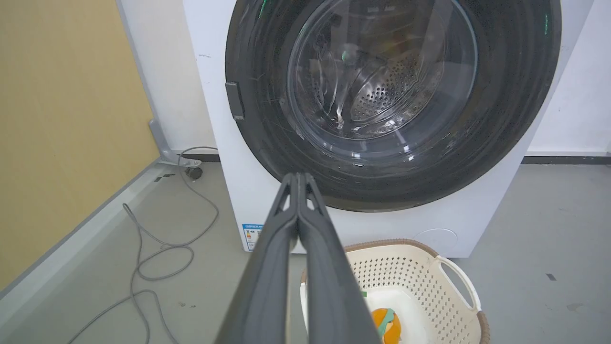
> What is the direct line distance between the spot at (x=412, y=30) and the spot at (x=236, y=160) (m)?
0.399m
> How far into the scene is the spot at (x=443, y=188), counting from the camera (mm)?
436mm
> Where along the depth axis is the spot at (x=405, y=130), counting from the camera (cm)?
46.3cm
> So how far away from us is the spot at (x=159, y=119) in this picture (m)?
1.069m
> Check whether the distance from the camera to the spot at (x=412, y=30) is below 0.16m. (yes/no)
no
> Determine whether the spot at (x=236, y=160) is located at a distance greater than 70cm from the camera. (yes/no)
no
